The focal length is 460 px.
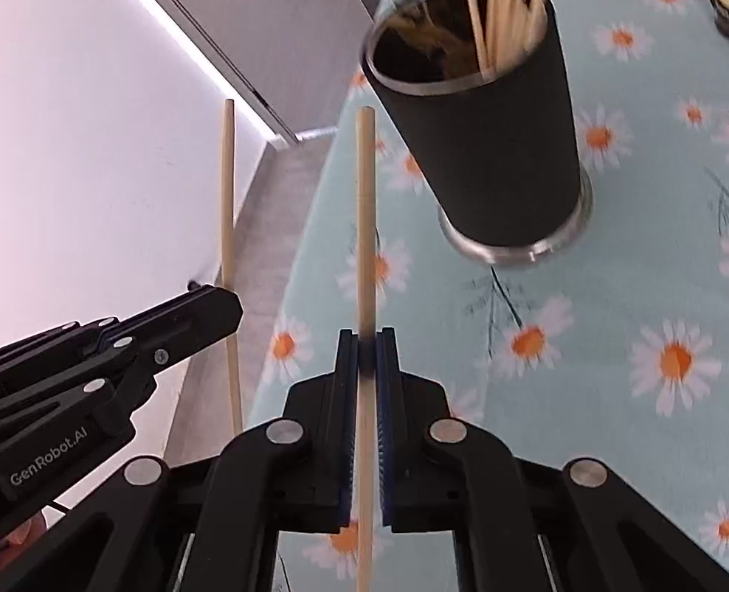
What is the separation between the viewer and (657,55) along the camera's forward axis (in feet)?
1.007

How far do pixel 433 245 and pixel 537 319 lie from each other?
102mm

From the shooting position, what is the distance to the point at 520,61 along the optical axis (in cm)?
17.0

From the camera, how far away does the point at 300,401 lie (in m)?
0.097

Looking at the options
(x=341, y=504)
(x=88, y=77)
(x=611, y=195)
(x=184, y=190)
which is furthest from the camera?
(x=184, y=190)

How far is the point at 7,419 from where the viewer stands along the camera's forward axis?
3.73 inches

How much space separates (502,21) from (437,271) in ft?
0.602

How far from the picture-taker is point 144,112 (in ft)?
4.298

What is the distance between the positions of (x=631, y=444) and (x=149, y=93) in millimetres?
1601

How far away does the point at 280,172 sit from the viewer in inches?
73.41

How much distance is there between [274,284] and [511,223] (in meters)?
1.410

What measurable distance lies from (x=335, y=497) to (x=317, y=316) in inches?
11.73

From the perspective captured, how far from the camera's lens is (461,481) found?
71mm

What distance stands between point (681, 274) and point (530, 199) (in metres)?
0.120

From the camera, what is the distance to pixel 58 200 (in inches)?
43.00

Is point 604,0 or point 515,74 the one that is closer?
point 515,74

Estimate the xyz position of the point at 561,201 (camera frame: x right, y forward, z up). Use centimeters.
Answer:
(12.7, 26.9, 5.8)

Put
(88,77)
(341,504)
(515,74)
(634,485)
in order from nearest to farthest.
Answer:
(341,504)
(515,74)
(634,485)
(88,77)

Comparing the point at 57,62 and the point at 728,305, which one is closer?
the point at 728,305

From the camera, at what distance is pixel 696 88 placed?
0.917 feet

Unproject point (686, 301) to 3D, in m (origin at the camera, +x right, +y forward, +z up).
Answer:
(0.207, 0.240, -0.011)

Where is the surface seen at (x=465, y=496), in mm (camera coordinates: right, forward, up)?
(16, 67, -33)

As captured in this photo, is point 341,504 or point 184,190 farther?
point 184,190
